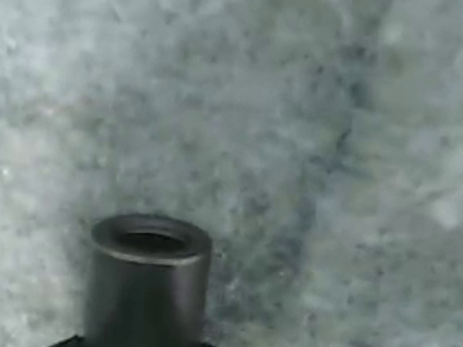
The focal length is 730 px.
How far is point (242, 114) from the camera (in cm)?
11.3
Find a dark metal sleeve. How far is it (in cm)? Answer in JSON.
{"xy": [149, 271], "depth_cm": 10.3}
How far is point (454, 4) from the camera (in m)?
0.105
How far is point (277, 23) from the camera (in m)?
0.108
